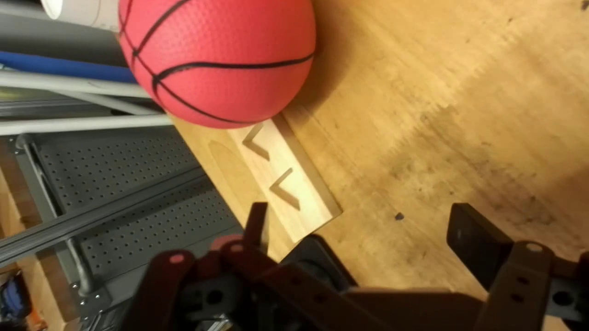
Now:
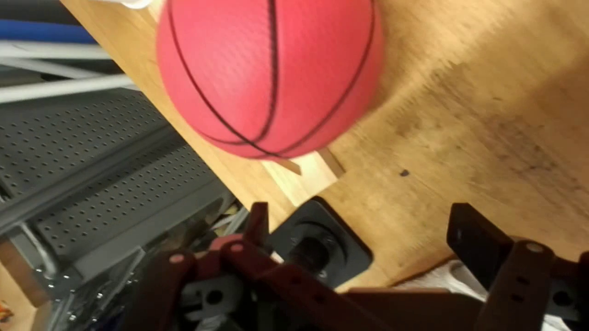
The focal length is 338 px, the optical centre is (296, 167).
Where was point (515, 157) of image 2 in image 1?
[508, 206]
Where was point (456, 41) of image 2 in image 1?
[443, 85]
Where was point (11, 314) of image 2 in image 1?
[45, 327]
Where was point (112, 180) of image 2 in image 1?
[153, 209]
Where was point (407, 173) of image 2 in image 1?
[402, 216]
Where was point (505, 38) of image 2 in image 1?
[491, 84]
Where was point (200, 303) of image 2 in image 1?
on the gripper
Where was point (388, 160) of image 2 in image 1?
[383, 202]
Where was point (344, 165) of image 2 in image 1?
[342, 205]
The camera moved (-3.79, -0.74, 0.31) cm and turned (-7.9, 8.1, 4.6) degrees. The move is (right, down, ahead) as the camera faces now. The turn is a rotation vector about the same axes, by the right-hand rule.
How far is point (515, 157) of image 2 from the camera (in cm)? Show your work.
Same point in image 1: (508, 206)
Lens distortion: small
Without the rotation = (508, 206) rotated by (7.9, -8.1, -4.6) degrees = (446, 144)
Shift in x = 446 - 515 = -69 px
Pixels from centre = 446 - 296 = 150 px
Depth = (focal length * move right - pixels from centre * move ahead) / shift = (338 * (-3.79) - 150 * 0.31) / (-69) = (-1281.02 - 46.5) / (-69) = -1327.52 / (-69) = 19.2 cm
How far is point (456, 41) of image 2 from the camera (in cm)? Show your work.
Same point in image 1: (443, 85)
Lens distortion: small
Without the rotation = (443, 85) rotated by (7.9, -8.1, -4.6) degrees = (386, 29)
Shift in x = 386 - 456 = -70 px
Pixels from centre = 386 - 296 = 90 px
Depth = (focal length * move right - pixels from centre * move ahead) / shift = (338 * (-3.79) - 90 * 0.31) / (-70) = (-1281.02 - 27.9) / (-70) = -1308.92 / (-70) = 18.7 cm
